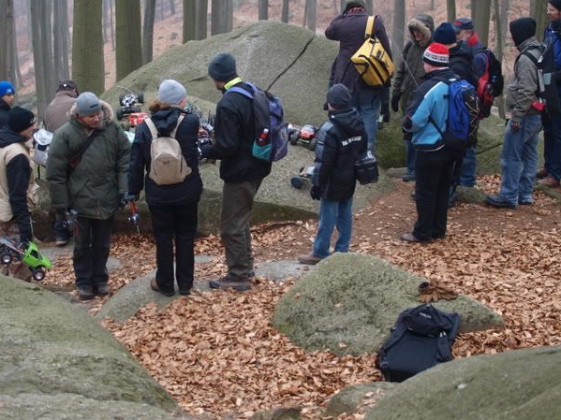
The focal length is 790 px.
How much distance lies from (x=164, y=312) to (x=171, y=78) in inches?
265

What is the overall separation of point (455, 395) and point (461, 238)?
5.33m

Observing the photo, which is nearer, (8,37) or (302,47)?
(302,47)

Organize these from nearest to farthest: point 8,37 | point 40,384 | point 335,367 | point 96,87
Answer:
point 40,384 < point 335,367 < point 96,87 < point 8,37

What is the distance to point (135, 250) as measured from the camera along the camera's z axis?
32.5ft

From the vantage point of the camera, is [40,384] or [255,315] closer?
[40,384]

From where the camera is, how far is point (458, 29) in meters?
9.30

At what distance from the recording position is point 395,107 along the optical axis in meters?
10.3

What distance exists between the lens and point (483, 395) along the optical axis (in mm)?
3242

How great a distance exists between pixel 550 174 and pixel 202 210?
15.2ft

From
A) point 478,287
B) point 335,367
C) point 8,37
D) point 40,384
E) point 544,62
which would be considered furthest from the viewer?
point 8,37

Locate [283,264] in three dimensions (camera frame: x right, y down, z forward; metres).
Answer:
(0.03, 0.55, 8.03)

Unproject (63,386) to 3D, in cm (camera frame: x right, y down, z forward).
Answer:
(-122, 99, 439)

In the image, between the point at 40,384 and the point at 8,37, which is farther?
the point at 8,37

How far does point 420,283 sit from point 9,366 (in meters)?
3.25

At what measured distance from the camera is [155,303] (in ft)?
23.5

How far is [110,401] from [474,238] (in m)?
5.27

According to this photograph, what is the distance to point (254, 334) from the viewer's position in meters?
6.45

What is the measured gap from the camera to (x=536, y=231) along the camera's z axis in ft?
28.7

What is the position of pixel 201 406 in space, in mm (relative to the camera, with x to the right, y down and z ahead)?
(-527, 1316, 5288)

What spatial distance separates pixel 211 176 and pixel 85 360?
18.4 feet

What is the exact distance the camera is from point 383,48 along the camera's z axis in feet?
32.5

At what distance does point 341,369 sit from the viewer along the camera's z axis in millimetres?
5761
